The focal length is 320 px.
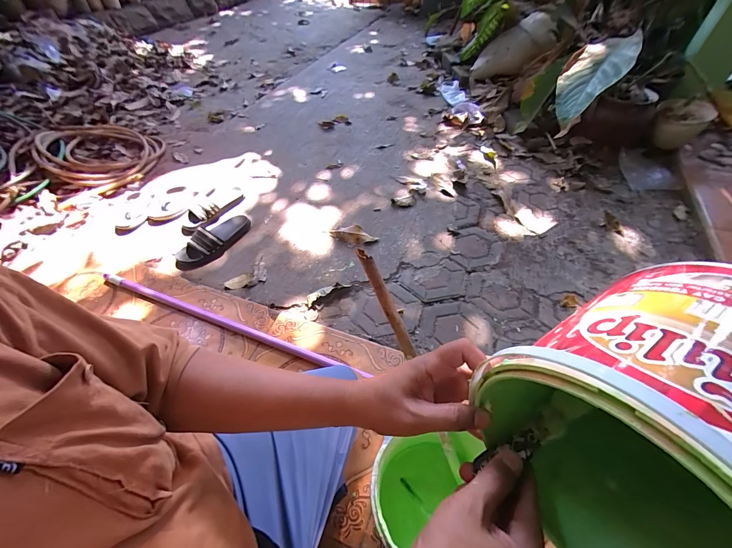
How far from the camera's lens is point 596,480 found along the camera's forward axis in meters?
0.283

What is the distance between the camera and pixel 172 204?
1.243 metres

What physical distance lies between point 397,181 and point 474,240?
1.383ft

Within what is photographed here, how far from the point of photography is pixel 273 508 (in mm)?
408

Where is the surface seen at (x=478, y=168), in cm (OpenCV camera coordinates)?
(48.5, -45.4, 136.3)

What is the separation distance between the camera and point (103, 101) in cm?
190.3

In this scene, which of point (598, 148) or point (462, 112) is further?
point (462, 112)

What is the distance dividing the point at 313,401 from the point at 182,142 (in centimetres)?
173.3

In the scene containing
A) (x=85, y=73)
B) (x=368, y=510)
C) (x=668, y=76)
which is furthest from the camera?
(x=85, y=73)

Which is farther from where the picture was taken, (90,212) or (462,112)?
(462,112)

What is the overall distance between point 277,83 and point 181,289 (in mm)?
1765

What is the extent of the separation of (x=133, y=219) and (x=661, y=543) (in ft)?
4.948

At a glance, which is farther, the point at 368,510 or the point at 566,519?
the point at 368,510

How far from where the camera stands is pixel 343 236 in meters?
1.106

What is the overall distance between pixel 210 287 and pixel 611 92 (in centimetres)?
170.4

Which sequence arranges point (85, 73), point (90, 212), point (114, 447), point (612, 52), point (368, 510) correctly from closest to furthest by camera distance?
1. point (114, 447)
2. point (368, 510)
3. point (612, 52)
4. point (90, 212)
5. point (85, 73)

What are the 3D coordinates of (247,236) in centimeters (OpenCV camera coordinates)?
(-42.5, -13.6, 113.3)

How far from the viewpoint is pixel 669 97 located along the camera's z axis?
1390mm

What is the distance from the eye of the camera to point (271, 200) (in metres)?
1.270

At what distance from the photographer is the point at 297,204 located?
1.242 m

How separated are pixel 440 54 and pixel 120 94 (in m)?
2.059

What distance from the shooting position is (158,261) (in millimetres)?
1071

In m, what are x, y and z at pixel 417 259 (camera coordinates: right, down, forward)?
(0.171, -0.050, 1.051)
